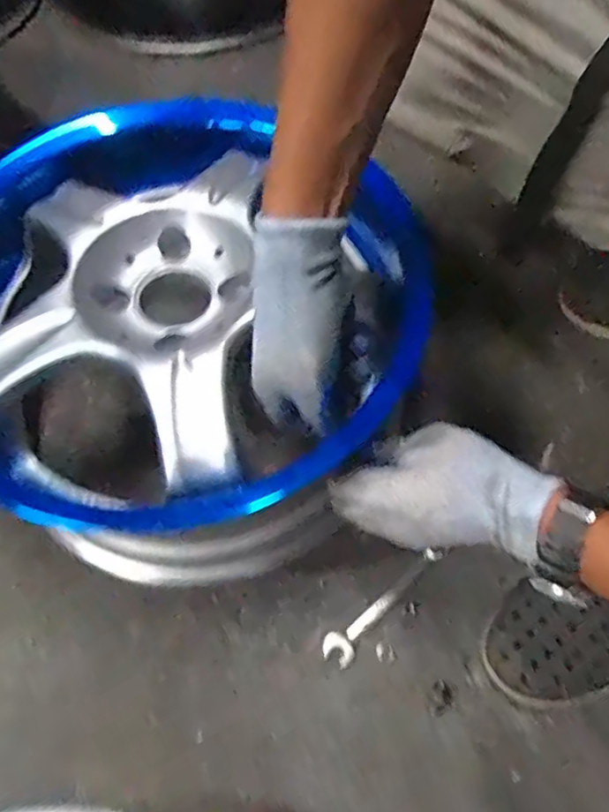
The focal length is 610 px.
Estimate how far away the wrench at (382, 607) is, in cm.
53.5
